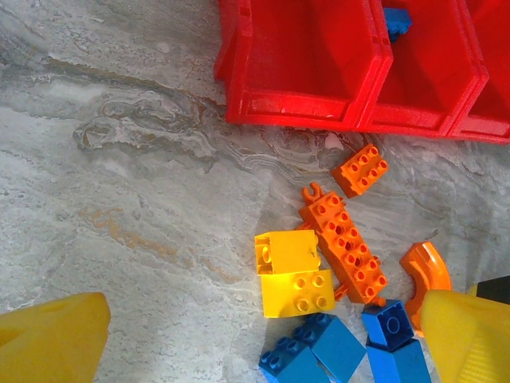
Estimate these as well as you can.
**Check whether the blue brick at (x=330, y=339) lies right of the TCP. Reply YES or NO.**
YES.

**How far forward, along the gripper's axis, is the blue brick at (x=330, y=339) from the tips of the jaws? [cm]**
9.0 cm in the pointing direction.

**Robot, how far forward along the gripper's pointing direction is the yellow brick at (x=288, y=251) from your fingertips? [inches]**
Around 4.8 in to go.

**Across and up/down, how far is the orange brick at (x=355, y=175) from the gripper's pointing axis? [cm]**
Shift 8.5 cm right and 4.0 cm down.

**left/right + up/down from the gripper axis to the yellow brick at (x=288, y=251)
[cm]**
It's 1.9 cm right and 6.8 cm down.

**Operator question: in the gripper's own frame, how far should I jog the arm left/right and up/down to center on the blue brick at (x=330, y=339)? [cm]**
Go 5.0 cm right and 12.3 cm down.

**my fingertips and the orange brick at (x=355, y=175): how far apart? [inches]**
Roughly 8.7 in.

